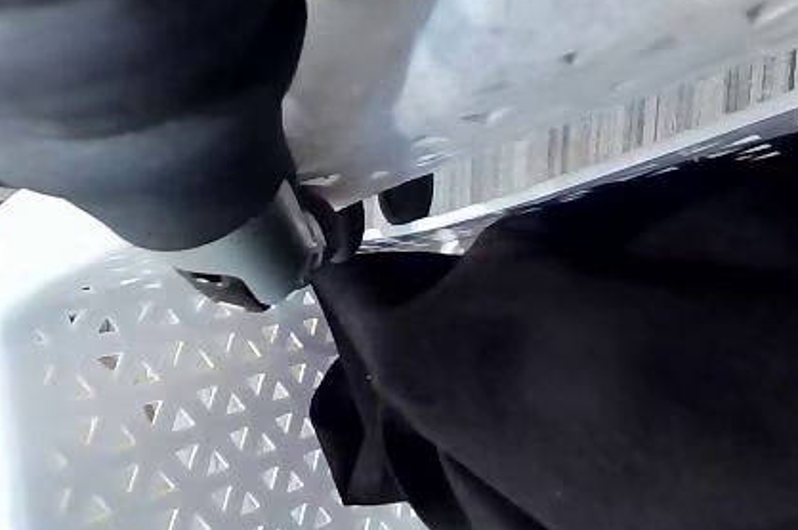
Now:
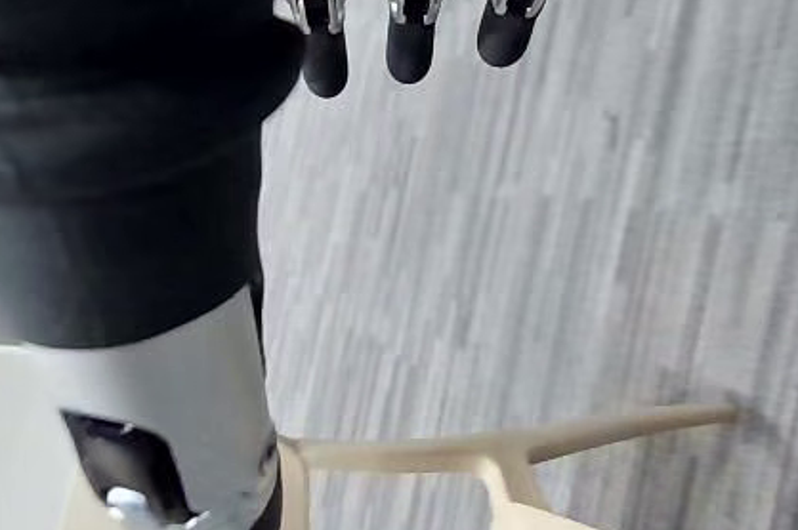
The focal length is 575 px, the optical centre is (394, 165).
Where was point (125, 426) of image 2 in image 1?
on the gripper
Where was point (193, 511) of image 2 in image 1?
on the gripper
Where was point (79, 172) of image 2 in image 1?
on the gripper
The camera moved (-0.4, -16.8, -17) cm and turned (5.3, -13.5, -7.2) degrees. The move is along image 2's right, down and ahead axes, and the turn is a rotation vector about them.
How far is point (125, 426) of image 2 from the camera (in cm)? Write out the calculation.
In image 1: it moves with the camera, so can't triangulate
Depth ≈ 5.9 cm
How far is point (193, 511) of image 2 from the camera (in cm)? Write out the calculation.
In image 1: it moves with the camera, so can't triangulate
Depth ≈ 7.2 cm
